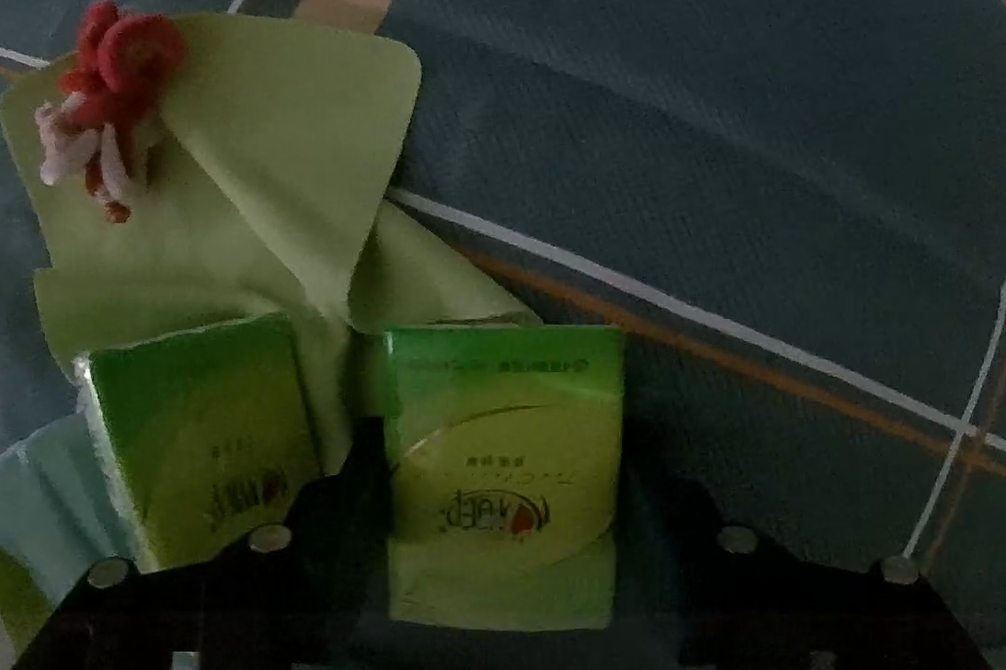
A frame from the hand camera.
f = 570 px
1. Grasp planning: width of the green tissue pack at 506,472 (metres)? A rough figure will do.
My estimate is 0.04 m.
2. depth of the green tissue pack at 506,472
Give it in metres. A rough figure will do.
Close to 0.10 m.
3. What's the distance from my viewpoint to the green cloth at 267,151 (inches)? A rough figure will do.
It's 5 in away.
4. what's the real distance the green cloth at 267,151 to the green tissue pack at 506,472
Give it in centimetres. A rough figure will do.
9 cm
